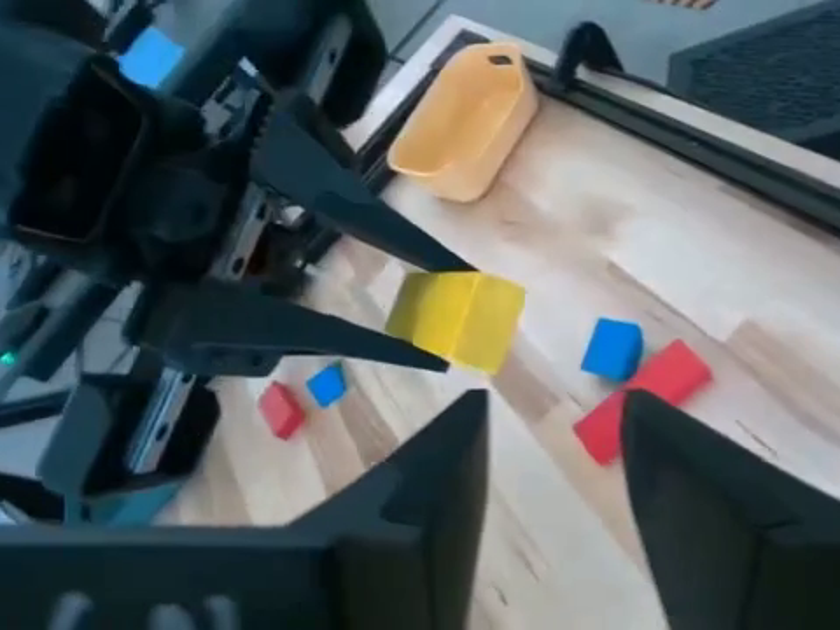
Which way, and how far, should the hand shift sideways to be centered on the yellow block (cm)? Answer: 2.4 cm left
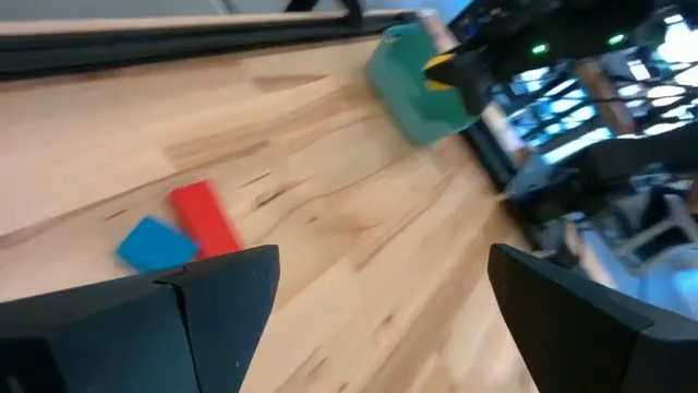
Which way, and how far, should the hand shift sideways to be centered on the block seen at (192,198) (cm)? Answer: 12.7 cm left
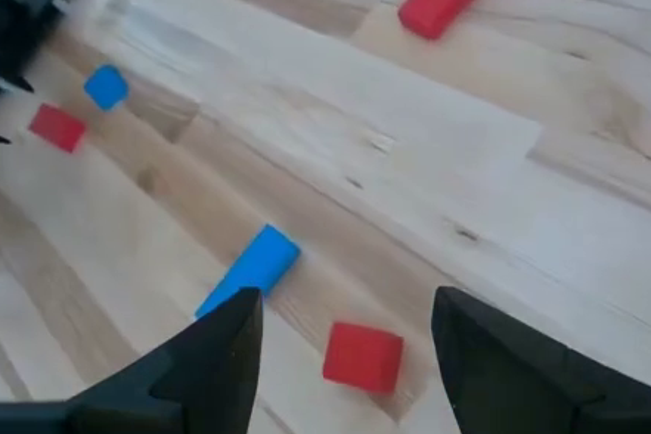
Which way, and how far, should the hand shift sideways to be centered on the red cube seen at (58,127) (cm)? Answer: 24.1 cm left
